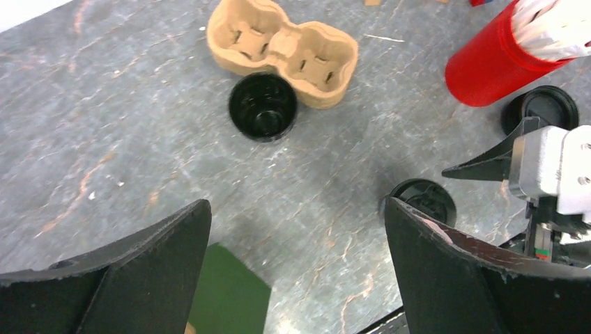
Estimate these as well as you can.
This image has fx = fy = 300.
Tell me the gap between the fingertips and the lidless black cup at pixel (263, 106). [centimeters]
33.0 centimeters.
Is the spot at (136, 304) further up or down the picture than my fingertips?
Down.
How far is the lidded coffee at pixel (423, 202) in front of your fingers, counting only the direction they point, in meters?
0.125 meters.
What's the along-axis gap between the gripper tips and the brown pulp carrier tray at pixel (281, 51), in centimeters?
31.1 centimeters.
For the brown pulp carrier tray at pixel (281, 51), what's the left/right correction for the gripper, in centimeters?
Left 2.1 centimeters.
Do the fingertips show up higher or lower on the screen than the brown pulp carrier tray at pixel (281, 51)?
Lower.
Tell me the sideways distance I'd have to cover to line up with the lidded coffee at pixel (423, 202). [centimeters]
Right 15.8 centimeters.
